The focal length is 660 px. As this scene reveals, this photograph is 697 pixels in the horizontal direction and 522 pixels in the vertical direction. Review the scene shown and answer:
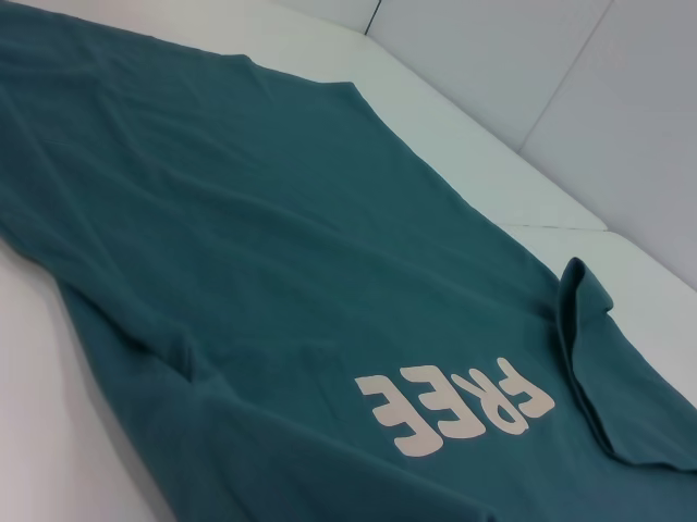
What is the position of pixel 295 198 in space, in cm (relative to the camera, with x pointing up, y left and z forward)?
(5.2, 3.6, 51.2)

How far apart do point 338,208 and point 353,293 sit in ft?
0.392

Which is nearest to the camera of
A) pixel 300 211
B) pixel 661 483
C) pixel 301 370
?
pixel 301 370

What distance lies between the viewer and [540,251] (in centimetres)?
67.8

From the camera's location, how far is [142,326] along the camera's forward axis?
0.310m

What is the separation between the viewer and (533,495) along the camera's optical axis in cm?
34.7

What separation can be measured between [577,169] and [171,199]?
0.676 meters

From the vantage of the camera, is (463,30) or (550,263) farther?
(463,30)

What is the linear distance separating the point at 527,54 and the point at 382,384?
0.770 meters

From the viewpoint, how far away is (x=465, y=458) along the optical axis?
346mm

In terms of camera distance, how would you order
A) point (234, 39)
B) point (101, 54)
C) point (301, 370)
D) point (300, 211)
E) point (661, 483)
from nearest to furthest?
point (301, 370), point (661, 483), point (300, 211), point (101, 54), point (234, 39)

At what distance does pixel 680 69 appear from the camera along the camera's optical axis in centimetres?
84.0

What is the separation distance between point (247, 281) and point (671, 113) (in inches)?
27.04

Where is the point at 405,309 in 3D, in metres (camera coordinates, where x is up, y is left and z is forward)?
(-0.030, -0.043, 0.446)

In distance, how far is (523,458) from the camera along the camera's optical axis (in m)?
0.369

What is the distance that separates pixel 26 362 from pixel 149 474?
0.231 ft

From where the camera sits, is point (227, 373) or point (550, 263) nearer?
point (227, 373)

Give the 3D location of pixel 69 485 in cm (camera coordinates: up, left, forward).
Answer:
(-7.8, 9.7, 23.8)

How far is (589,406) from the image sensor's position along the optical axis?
0.447m

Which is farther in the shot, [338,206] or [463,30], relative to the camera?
[463,30]

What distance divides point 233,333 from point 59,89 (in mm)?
256

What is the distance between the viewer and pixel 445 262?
1.773 feet

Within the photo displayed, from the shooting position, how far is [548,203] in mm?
841
